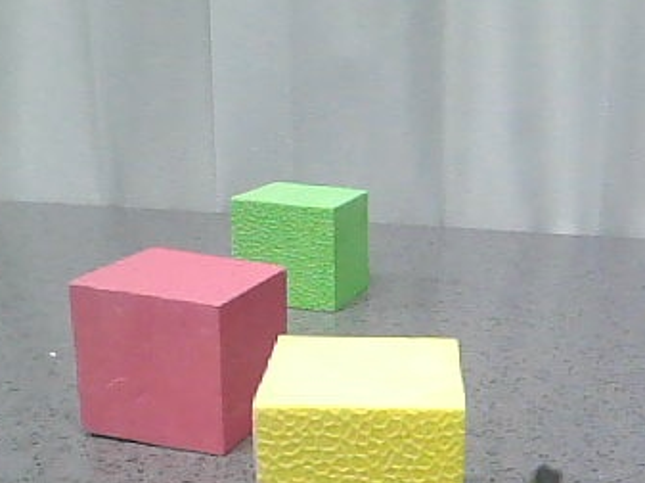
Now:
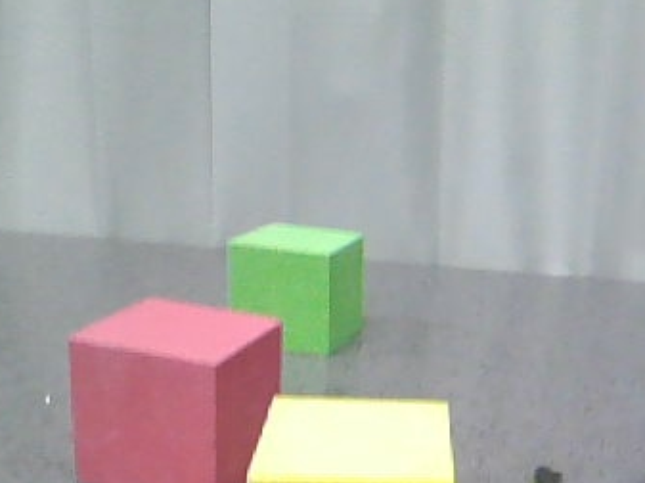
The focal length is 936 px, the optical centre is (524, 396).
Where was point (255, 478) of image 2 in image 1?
[260, 406]
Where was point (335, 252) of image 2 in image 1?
[340, 206]
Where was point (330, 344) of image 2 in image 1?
[336, 299]
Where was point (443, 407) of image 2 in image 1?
[453, 342]
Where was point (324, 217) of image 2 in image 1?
[328, 178]
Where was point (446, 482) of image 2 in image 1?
[458, 408]
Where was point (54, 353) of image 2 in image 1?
[58, 311]
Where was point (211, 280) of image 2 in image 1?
[216, 245]
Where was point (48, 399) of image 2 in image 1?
[53, 354]
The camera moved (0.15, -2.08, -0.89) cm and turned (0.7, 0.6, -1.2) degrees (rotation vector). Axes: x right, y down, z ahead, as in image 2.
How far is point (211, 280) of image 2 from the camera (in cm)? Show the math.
In image 1: (216, 245)
Lens distortion: small
Without the rotation = (216, 245) rotated by (-0.7, -0.6, 1.2) degrees = (209, 250)
Parallax in y = 250 - 280 = -30 px
Pixels from centre = 250 - 396 = -146 px
Depth = (focal length · move down - pixels from centre · move ahead) / parallax = (936 · (-2.08) - (-146) · (-0.89)) / (-30) = (-1946.88 - 129.94) / (-30) = -2076.82 / (-30) = 69.2 cm
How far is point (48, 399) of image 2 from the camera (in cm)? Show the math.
In image 1: (53, 354)
Lens distortion: small
Without the rotation = (53, 354) rotated by (-0.7, -0.6, 1.2) degrees = (42, 355)
Parallax in y = 355 - 399 = -44 px
Pixels from centre = 355 - 396 = -41 px
Depth = (focal length · move down - pixels from centre · move ahead) / parallax = (936 · (-2.08) - (-41) · (-0.89)) / (-44) = (-1946.88 - 36.49) / (-44) = -1983.37 / (-44) = 45.1 cm
